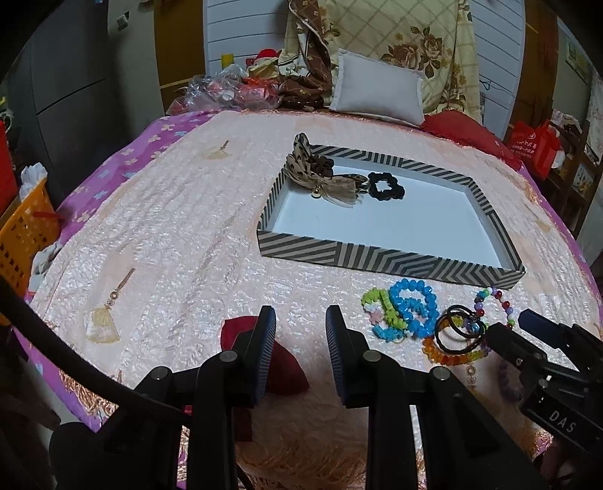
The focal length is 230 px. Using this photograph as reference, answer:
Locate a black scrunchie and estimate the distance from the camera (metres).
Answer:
[385,186], 0.340 metres

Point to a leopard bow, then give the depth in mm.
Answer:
(313, 173), 309 mm

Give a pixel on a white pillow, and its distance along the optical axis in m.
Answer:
[377,91], 0.746 m

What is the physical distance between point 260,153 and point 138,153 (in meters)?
0.366

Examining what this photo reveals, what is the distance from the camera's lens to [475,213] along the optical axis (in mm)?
309

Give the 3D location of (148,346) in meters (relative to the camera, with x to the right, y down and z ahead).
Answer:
(-0.141, 0.086, 0.166)

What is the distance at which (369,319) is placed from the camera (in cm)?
19.7

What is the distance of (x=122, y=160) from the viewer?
0.444 metres

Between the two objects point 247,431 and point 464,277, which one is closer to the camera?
point 247,431

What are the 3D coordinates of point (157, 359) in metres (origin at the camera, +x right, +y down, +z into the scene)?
(-0.127, 0.094, 0.159)

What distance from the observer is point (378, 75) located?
2.445 ft

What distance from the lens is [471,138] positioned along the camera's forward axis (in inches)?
21.84

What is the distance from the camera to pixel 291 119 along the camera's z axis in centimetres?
57.7

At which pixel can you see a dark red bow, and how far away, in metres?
(286, 373), 0.153 metres

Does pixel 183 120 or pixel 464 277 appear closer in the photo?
pixel 464 277

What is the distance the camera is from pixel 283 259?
0.241 m

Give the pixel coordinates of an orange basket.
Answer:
(23, 234)

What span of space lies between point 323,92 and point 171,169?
2.321 feet

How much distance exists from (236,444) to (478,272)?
0.277 metres

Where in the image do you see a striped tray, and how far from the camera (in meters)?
(377, 260), 0.214 meters

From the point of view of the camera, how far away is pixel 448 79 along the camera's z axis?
669 mm

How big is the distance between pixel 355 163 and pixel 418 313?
0.272 m

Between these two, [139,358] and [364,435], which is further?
[139,358]
